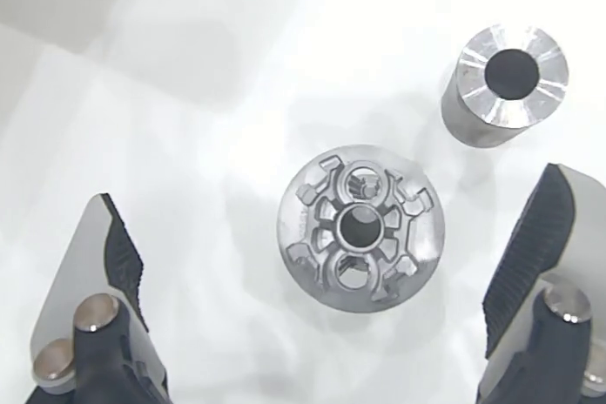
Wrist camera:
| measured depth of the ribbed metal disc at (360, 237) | 14.0 cm |
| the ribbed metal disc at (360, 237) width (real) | 5.8 cm |
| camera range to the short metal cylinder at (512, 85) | 14.4 cm |
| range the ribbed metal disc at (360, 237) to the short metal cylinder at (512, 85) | 7.4 cm |
